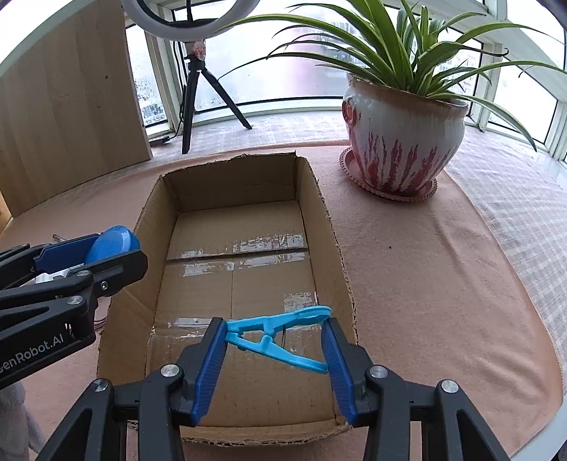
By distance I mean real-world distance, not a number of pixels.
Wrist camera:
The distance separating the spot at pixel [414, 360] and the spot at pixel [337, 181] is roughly 10 inches.
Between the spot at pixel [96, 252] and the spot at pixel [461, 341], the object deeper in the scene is the spot at pixel [461, 341].
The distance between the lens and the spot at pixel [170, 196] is 11 inches.
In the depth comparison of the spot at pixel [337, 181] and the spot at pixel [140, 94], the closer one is the spot at pixel [337, 181].
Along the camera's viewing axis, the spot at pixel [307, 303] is 8 inches out.
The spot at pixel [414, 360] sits 7 inches from the camera.
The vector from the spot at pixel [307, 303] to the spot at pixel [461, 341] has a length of 6 inches.
